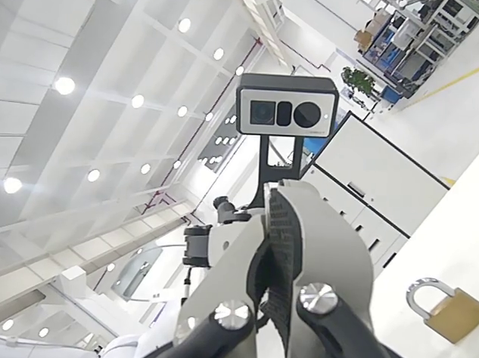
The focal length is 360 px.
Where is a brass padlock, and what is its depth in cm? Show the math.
Location: (457, 313)
Edges: (430, 327), (457, 288)
Size in the image = √((457 - 430)² + (327 - 288)²) = 47 px
True size ≈ 4.1 cm
Distance = focal length · true size / size in the image = 360 · 4.1 / 47 = 31.4 cm
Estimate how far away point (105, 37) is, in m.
4.050
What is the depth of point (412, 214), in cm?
214.2
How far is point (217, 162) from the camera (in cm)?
643.4
